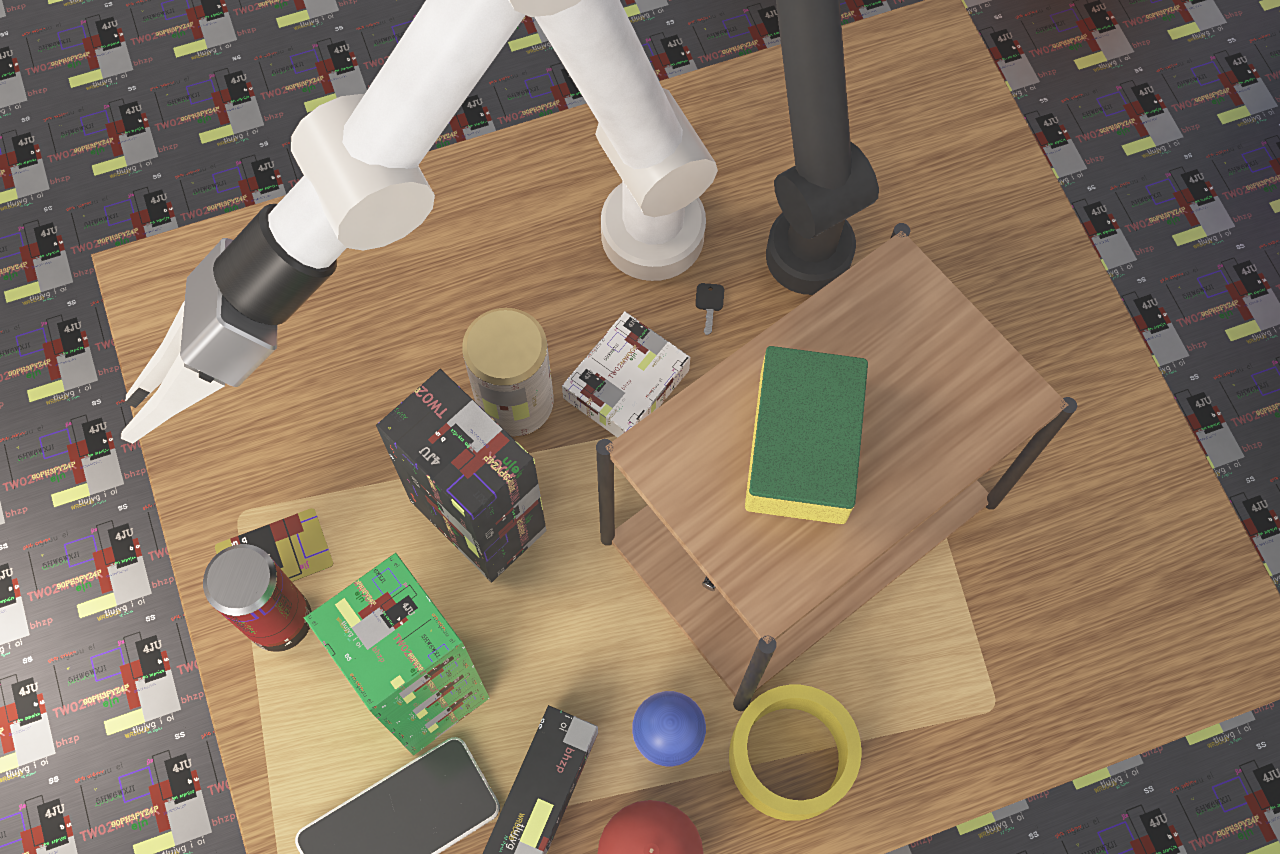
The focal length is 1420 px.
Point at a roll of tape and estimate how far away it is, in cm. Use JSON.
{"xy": [831, 720], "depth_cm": 109.7}
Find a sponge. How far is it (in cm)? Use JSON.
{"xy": [807, 435], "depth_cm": 93.1}
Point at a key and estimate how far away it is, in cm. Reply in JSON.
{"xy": [709, 302], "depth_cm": 125.2}
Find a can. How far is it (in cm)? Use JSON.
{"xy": [510, 369], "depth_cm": 109.8}
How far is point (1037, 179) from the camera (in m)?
1.304
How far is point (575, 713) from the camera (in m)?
1.126
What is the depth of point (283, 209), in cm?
96.2
